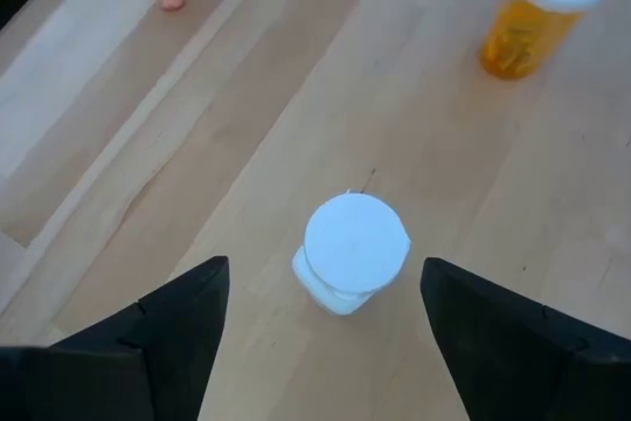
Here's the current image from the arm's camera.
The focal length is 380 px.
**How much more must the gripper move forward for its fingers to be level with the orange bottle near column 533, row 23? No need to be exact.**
0.13 m.

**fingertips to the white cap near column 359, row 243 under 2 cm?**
No.

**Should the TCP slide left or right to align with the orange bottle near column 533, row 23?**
Right.

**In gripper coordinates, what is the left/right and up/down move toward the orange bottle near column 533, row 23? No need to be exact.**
0.12 m to the right, then 0.08 m up.

